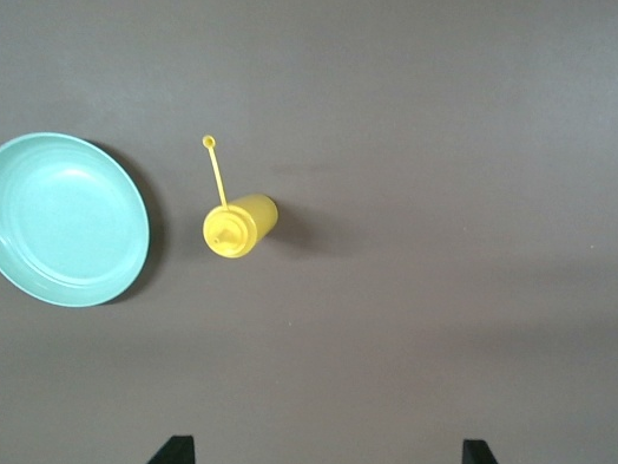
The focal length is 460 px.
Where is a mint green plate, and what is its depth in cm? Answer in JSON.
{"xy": [65, 215], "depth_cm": 53.7}
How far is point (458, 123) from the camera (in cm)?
51.1
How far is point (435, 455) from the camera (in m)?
0.619
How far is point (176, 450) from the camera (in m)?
0.137
